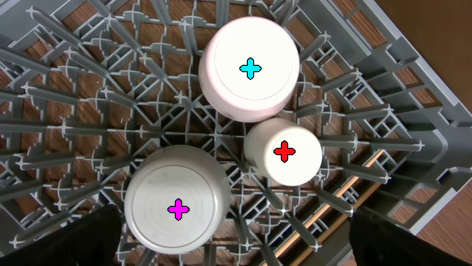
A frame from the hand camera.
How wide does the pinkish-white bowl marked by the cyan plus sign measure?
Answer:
100 mm
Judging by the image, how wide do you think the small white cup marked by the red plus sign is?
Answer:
56 mm
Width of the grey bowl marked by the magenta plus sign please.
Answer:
100 mm
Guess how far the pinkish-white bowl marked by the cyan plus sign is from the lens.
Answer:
243 mm
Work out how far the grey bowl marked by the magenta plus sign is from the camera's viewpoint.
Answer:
235 mm
